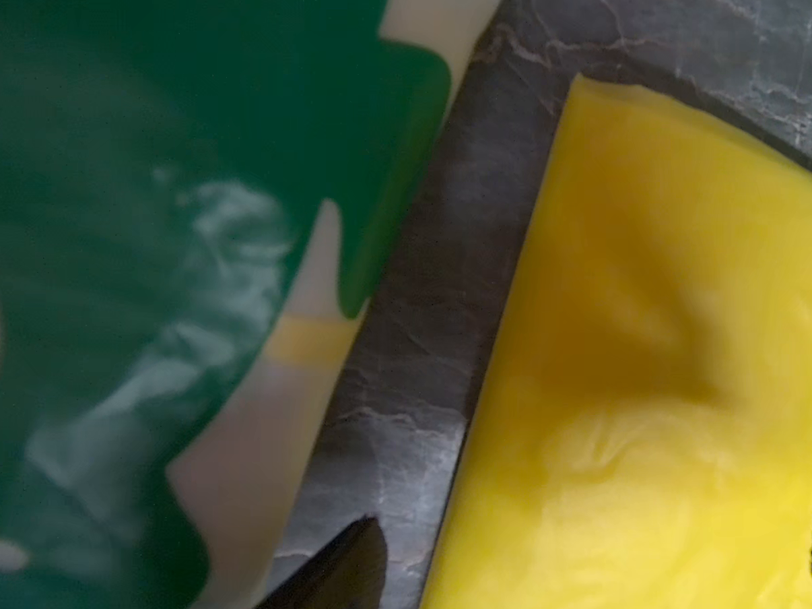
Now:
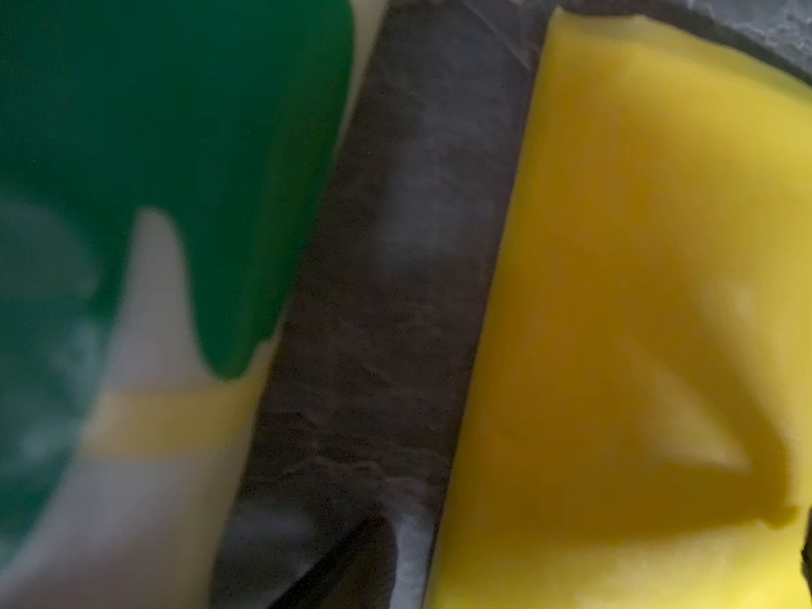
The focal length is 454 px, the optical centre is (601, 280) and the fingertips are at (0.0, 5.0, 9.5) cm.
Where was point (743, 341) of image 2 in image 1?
[708, 337]
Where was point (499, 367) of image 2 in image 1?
[514, 344]
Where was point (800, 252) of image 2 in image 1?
[756, 269]
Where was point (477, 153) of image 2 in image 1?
[509, 176]
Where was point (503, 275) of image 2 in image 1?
[523, 272]
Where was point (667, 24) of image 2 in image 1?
[659, 92]
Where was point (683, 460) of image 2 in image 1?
[655, 429]
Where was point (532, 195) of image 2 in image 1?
[549, 210]
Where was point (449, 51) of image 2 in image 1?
[494, 99]
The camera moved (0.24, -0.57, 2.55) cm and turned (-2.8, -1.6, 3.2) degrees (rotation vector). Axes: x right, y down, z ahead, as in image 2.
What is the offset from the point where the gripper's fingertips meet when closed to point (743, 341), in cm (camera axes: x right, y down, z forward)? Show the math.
Match in image 1: (708, 337)
Lens distortion: small
Corrected for the turn = (708, 337) rotated by (2.8, 1.6, -3.2) degrees = (723, 308)
Shift in y = 308 - 341 = -33 px
Pixels from centre = 308 - 280 = 28 px
Depth = (focal length * move down - pixels from centre * move ahead) / shift = (454 * (-0.57) - 28 * 2.55) / (-33) = (-258.78 - 71.4) / (-33) = -330.18 / (-33) = 10.0 cm
Right of the camera = (x - centre x) * depth / focal length = (743 - 601) * 10.0 / 454 = 3.1 cm
Down from the camera = (y - centre y) * depth / focal length = (341 - 280) * 10.0 / 454 = 1.3 cm
From the fingertips = (right, down, depth) - fingertips = (3.1, 1.3, 10.0) - (0.0, 5.0, 9.5) = (3.1, -3.7, 0.5) cm
If I closed now, would that point be between the fingertips? no
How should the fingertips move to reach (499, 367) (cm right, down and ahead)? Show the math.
Match in image 1: (514, 344)
Lens distortion: small
Corrected for the turn = (514, 344) rotated by (2.8, 1.6, -3.2) degrees = (531, 326)
Shift in y = 326 - 367 = -41 px
Pixels from centre = 326 - 280 = 46 px
Depth = (focal length * move down - pixels from centre * move ahead) / shift = (454 * (-0.57) - 46 * 2.55) / (-41) = (-258.78 - 117.3) / (-41) = -376.08 / (-41) = 9.2 cm
Right of the camera ≈ -2.1 cm
Down from the camera ≈ 1.6 cm
From the fingertips = (right, down, depth) - fingertips = (-2.1, 1.6, 9.2) - (0.0, 5.0, 9.5) = (-2.1, -3.4, -0.3) cm
If I closed now, would that point be between the fingertips? no
